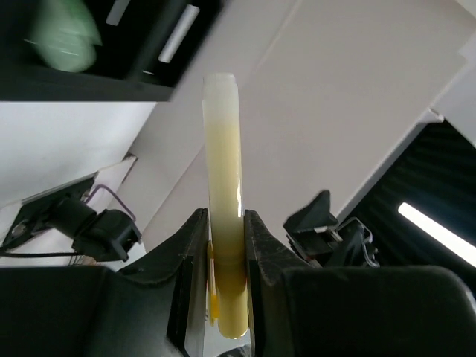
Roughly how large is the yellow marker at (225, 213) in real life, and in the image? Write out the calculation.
Real size ≈ 11.6 cm
Opposite edges: (219, 73), (231, 338)
Size in pixels = sqrt((231 - 219)^2 + (338 - 73)^2) = 265 px
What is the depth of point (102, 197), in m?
0.737
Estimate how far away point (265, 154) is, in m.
0.789
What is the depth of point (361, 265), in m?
0.371
